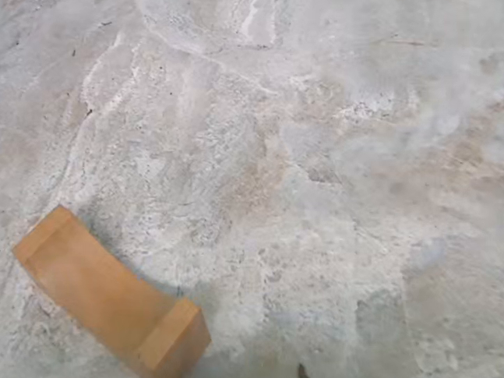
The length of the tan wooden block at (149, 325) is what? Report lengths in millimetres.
77 mm

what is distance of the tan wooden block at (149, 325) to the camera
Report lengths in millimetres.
183 mm

